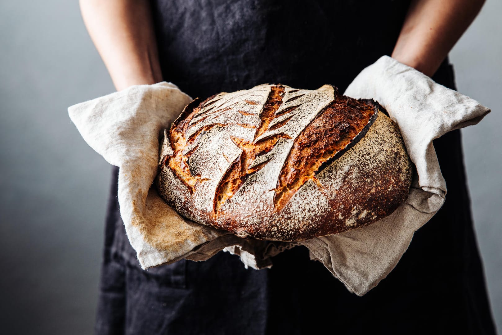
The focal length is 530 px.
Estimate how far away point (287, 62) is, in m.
0.750
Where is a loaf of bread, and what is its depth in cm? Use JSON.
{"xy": [284, 162], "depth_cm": 52.9}
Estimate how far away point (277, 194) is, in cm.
52.4
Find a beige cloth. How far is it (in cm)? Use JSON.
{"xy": [339, 252], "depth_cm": 59.0}
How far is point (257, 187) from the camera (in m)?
0.529
